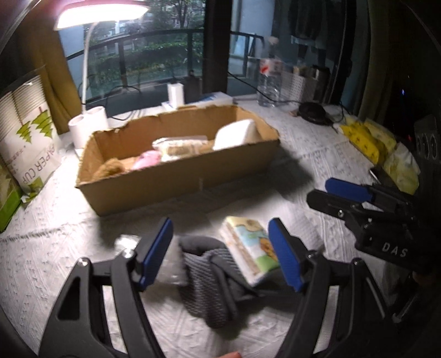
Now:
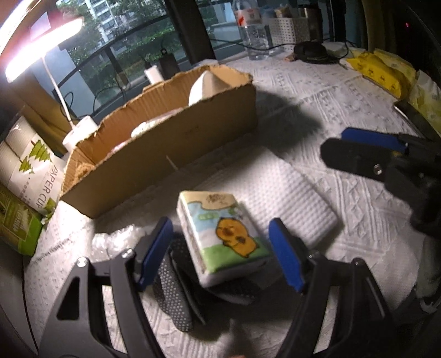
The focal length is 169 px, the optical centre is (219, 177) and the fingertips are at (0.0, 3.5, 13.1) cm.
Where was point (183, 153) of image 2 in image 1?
[209, 178]
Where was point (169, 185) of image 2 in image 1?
[193, 202]
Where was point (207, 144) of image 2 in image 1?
[229, 176]
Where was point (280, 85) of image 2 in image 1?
[284, 138]
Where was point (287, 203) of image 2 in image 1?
[293, 229]
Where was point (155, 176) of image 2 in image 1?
[181, 191]
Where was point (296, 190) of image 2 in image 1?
[299, 221]
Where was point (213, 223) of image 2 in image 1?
[256, 240]
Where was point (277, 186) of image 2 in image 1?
[286, 217]
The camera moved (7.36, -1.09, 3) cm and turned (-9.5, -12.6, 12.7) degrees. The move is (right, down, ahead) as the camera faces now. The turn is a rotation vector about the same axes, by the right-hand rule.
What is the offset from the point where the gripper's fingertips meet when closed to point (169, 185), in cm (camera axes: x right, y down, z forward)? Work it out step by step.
Match in image 1: (193, 202)
Lens distortion: small
Without the rotation = (193, 202) rotated by (9.5, 12.6, -12.7) degrees = (233, 175)
Shift in x = 233 − 169 = 64 px
Pixels from centre = 233 − 219 = 14 px
Depth = (focal length × move right − pixels from centre × move ahead) / shift = (169 × 7.36 − 14 × 3) / 64 = (1243.84 − 42) / 64 = 1201.84 / 64 = 18.8 cm
Right of the camera = (x − centre x) × depth / focal length = (169 − 219) × 18.8 / 169 = -5.6 cm
Down from the camera = (y − centre y) × depth / focal length = (185 − 177) × 18.8 / 169 = 0.9 cm
From the fingertips = (right, down, depth) − fingertips = (-5.6, 0.9, 18.8) − (0.0, 3.5, 13.1) = (-5.6, -2.6, 5.7) cm
If I closed now, would that point be between the fingertips? no
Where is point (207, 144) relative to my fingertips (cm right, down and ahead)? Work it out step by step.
Match in image 1: (229, 176)
Lens distortion: small
Without the rotation = (229, 176) rotated by (9.5, 12.6, -12.7) degrees = (264, 141)
Shift in x = 264 − 207 = 57 px
Pixels from centre = 264 − 219 = 45 px
Depth = (focal length × move right − pixels from centre × move ahead) / shift = (169 × 7.36 − 45 × 3) / 57 = (1243.84 − 135) / 57 = 1108.84 / 57 = 19.5 cm
Right of the camera = (x − centre x) × depth / focal length = (207 − 219) × 19.5 / 169 = -1.4 cm
Down from the camera = (y − centre y) × depth / focal length = (144 − 177) × 19.5 / 169 = -3.8 cm
From the fingertips = (right, down, depth) − fingertips = (-1.4, -3.8, 19.5) − (0.0, 3.5, 13.1) = (-1.4, -7.3, 6.4) cm
If I closed now, would that point be between the fingertips? no
